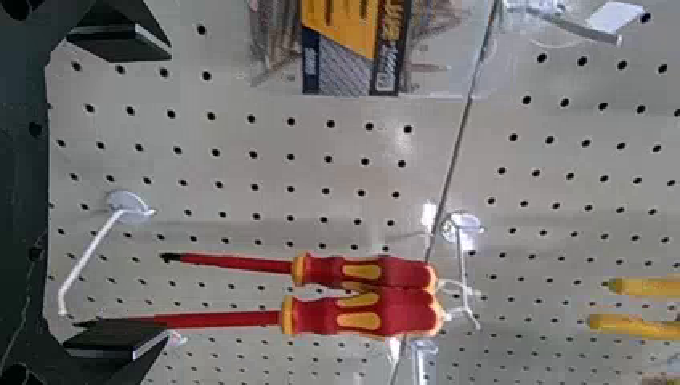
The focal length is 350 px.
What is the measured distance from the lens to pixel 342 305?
216 mm

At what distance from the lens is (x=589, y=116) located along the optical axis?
25.6 cm

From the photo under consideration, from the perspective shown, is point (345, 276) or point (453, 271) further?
point (453, 271)

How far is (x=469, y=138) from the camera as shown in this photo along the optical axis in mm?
265

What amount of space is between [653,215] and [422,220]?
204mm

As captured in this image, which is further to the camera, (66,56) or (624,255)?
(624,255)

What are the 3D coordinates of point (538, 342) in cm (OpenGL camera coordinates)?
(22.7, -17.4, -39.5)

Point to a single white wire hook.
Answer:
[461, 265]

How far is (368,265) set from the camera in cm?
24.2

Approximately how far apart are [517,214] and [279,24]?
256 mm

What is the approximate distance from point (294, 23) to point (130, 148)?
0.195 metres

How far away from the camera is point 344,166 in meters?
0.276

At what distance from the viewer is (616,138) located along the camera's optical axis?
26.5 cm

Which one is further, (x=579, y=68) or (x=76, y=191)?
(x=76, y=191)

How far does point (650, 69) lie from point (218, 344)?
0.461 m

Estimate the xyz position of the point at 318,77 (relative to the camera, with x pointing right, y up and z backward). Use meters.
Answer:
(-0.009, 0.049, -0.148)

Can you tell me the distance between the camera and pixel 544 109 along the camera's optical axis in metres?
0.254

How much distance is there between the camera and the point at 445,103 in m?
0.251
